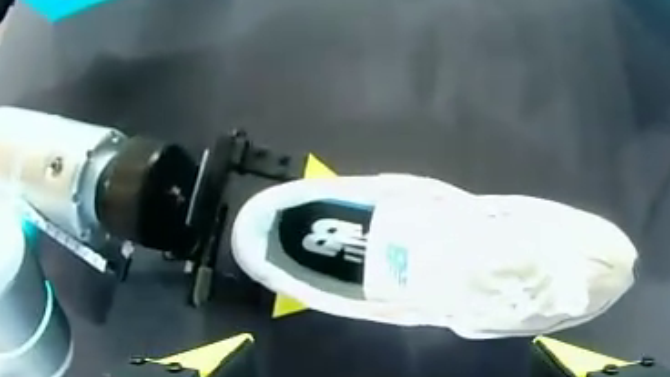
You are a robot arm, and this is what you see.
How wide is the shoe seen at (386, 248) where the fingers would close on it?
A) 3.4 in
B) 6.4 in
A
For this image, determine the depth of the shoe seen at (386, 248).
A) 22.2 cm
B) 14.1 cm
A
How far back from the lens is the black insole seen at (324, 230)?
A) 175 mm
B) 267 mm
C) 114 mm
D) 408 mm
B
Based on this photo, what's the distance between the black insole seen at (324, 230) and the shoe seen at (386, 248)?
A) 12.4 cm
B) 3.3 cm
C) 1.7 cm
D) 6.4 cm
D
